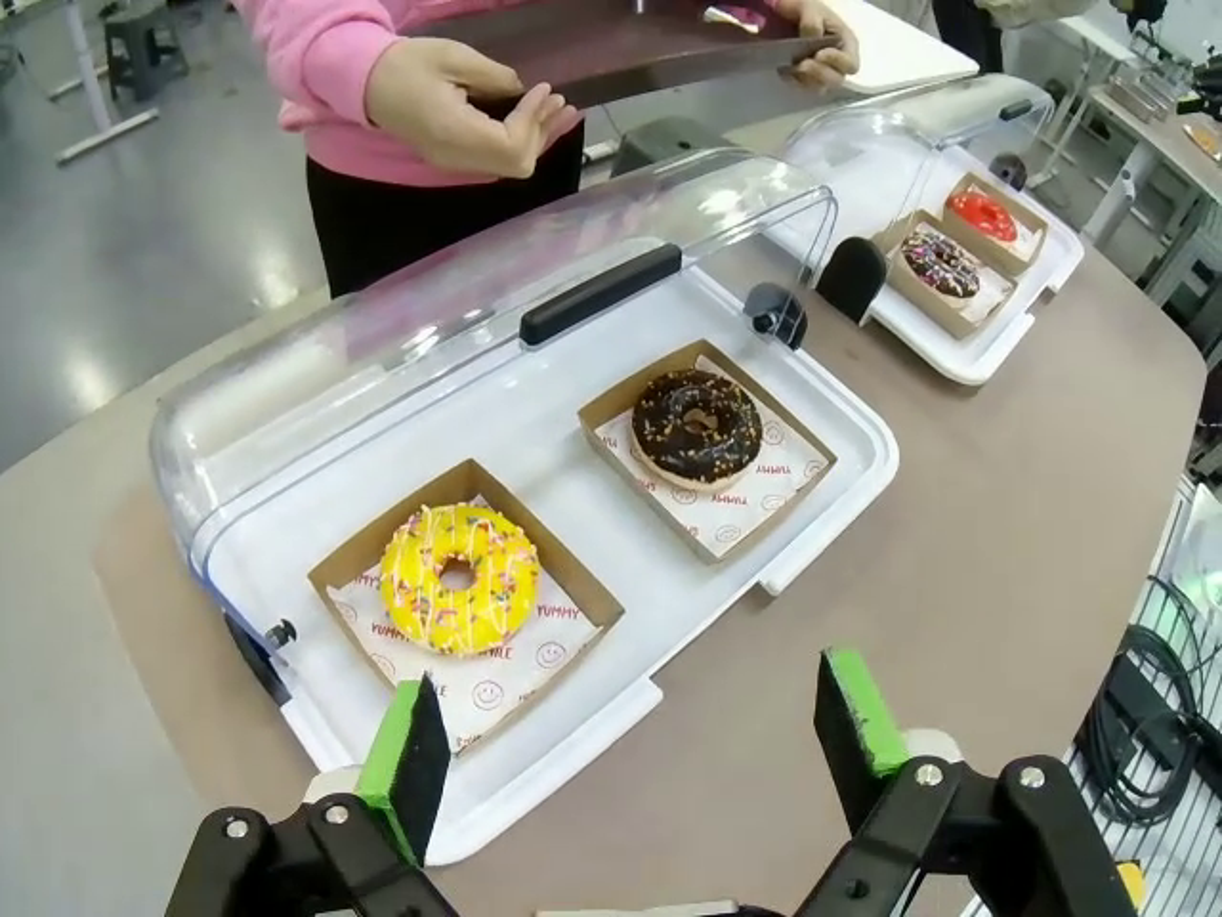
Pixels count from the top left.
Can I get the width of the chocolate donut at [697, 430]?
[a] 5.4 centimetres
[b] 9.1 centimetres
b

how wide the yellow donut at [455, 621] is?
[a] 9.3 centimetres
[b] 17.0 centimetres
a

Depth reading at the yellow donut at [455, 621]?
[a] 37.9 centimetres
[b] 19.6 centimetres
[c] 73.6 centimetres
a

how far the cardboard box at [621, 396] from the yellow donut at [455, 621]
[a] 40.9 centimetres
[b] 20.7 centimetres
b

